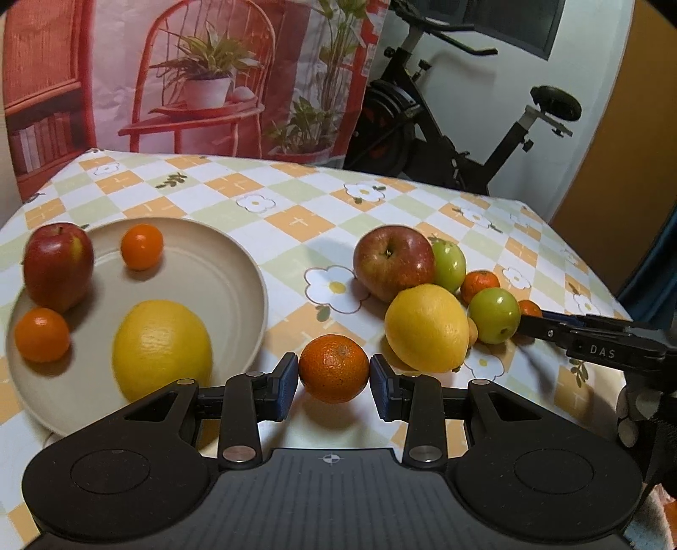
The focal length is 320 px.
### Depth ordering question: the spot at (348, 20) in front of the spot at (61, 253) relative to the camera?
no

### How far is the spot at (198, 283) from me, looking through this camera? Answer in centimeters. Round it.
~23 cm

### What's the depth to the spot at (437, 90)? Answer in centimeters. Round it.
~128 cm

